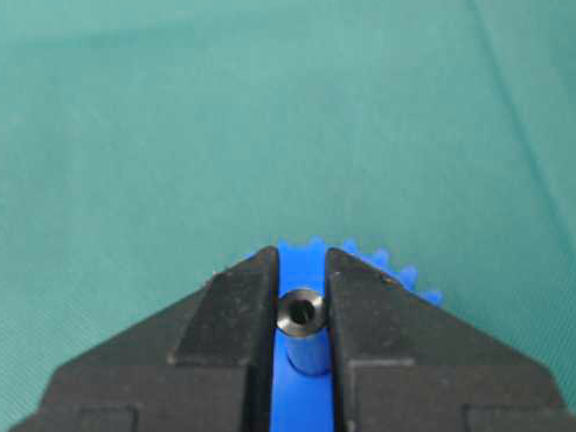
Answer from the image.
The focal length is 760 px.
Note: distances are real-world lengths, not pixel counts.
- How far does the spot at pixel (504, 39) sit from the spot at pixel (380, 60)?
- Best guess: 0.048 m.
- What is the distance between the camera and the spot at pixel (132, 277)?
- 0.246 m, roughly.
- nearer the camera? the spot at pixel (423, 30) or the spot at pixel (450, 220)
- Looks like the spot at pixel (450, 220).
- Estimate depth: the spot at pixel (504, 39).
- About 0.288 m.
- Of the spot at pixel (380, 60) and the spot at pixel (279, 427), which lies nearer to the camera?
- It looks like the spot at pixel (279, 427) is nearer.
- Find the depth of the spot at pixel (415, 41).
- Looks like 0.290 m.
- Using depth, how far is the spot at pixel (450, 220) from the spot at pixel (423, 30)?
- That's roughly 0.085 m.
